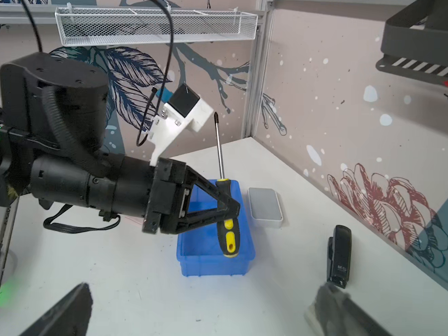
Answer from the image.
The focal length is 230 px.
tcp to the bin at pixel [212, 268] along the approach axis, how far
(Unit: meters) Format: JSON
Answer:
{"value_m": 0.222}
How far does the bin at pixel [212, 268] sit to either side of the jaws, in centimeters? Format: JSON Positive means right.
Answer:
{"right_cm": 1.3}
